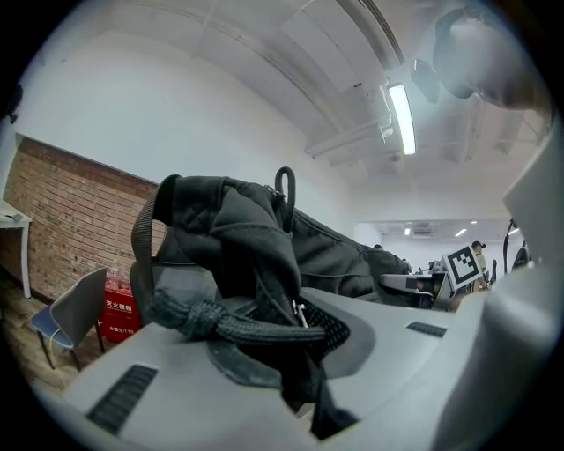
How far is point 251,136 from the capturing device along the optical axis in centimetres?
129.3

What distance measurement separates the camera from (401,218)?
205.5 cm

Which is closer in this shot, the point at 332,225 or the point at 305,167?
the point at 305,167

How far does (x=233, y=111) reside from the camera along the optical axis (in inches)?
44.61

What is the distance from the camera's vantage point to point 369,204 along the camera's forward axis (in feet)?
8.308

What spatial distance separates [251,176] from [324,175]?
4.614 ft

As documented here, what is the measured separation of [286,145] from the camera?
161.8cm

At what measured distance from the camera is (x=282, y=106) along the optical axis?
1.431 metres

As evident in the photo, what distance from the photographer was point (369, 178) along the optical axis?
257.3 cm

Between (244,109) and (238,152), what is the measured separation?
0.575 metres

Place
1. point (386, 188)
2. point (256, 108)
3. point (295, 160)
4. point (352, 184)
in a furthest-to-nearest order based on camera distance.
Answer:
1. point (352, 184)
2. point (386, 188)
3. point (295, 160)
4. point (256, 108)

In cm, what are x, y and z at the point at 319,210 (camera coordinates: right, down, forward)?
(61.7, -19.5, 208.6)

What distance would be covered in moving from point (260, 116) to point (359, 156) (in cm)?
170.3

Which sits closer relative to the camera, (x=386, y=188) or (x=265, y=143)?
(x=265, y=143)

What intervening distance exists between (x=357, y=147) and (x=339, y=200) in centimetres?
105.7

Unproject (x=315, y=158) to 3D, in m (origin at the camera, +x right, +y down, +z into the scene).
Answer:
(0.566, -1.057, 1.999)

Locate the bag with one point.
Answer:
(237,230)

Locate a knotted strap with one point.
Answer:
(204, 316)

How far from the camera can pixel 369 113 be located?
49.44 inches
